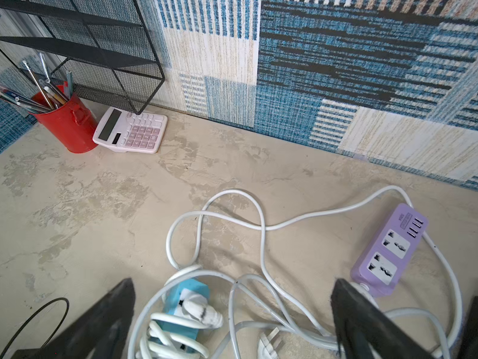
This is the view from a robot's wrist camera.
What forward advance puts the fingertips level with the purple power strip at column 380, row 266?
16.5 cm.
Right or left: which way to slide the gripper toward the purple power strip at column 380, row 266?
Right.
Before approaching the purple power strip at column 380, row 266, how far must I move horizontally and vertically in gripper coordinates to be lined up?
Right by 22.7 cm, down by 16.7 cm.
